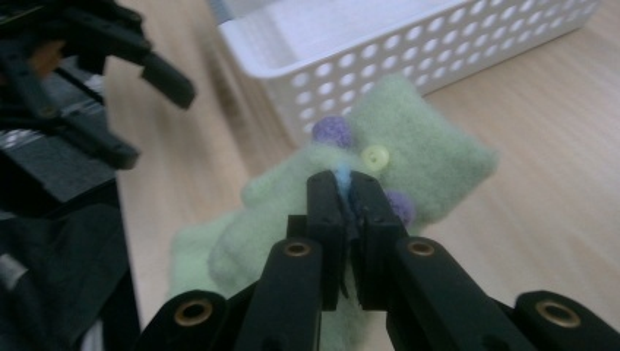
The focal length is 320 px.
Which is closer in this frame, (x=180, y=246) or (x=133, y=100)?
(x=180, y=246)

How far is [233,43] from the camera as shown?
188 mm

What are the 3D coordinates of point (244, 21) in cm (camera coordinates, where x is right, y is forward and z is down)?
(-6.9, 33.7, -16.4)

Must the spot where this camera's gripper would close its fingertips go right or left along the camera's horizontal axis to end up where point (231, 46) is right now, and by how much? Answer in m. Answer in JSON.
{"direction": "left", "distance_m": 0.055}

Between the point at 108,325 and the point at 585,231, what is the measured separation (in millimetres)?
358

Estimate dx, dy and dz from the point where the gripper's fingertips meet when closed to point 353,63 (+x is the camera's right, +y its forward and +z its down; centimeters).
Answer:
(1.7, 7.6, -7.3)

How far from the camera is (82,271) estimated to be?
296 mm

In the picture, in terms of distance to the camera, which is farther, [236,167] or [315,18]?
[315,18]

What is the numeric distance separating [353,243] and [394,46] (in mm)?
147

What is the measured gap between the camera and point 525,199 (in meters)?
0.200

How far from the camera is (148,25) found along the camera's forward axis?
0.357 metres

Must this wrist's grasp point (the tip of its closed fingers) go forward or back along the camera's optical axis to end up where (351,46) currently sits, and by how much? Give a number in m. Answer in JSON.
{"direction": "forward", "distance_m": 0.062}

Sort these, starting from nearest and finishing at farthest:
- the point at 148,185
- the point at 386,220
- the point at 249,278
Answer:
1. the point at 386,220
2. the point at 249,278
3. the point at 148,185

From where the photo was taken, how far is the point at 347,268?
0.089 meters

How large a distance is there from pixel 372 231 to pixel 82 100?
4.911 feet

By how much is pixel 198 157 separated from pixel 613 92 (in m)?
0.315

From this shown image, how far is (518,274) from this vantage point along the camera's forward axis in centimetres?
18.0

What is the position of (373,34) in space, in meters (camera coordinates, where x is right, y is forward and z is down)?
(0.036, 0.175, -0.078)

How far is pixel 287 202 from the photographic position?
10.9cm

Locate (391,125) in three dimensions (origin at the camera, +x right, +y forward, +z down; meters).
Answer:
(0.029, 0.114, -0.018)

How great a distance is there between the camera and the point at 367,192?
8.9 centimetres

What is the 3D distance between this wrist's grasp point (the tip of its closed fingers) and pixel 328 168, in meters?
0.011

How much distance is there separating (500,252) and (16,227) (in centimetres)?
44.9

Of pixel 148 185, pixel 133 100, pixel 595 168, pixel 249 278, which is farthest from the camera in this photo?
pixel 133 100

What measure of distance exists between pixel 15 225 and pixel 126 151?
273 mm

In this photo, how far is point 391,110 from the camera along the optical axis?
0.115 metres

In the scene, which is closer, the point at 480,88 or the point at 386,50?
the point at 386,50
